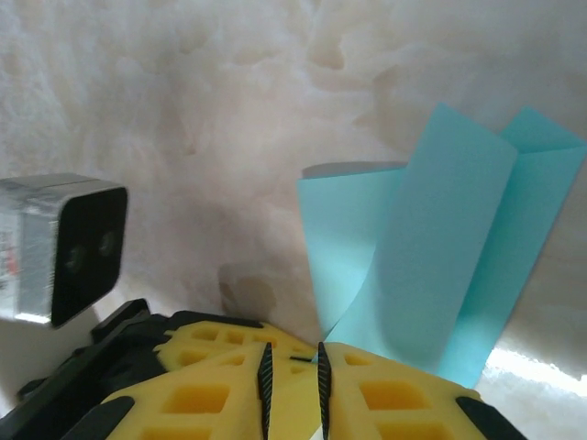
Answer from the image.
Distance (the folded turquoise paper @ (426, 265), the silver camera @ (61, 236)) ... 11 centimetres
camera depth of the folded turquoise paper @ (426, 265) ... 10 centimetres
